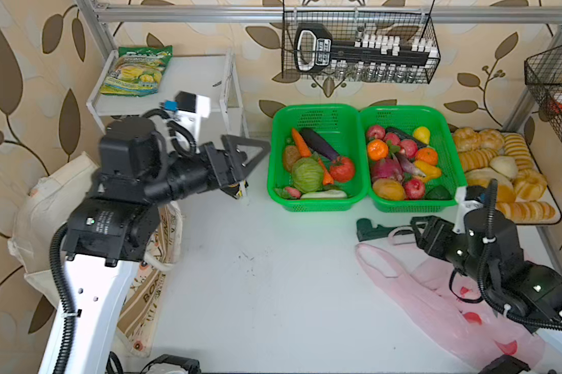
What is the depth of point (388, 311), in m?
0.873
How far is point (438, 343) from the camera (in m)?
0.825
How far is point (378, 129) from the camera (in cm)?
116.7
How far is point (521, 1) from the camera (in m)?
0.923
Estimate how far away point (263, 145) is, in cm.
55.5
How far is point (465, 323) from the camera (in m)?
0.816
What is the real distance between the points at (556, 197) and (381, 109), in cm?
54.2
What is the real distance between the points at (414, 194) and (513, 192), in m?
0.287
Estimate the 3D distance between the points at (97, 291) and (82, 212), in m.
0.091
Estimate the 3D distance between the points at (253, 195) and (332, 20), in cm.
50.5
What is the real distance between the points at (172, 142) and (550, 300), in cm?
55.4
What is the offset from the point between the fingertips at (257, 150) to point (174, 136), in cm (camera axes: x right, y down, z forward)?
-10.7, -1.5, -7.2
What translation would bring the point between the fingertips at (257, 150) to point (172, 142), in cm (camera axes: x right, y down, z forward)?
-10.9, -0.7, -7.3
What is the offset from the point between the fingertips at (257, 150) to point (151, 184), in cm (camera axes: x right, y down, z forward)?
-12.0, 5.1, -11.7
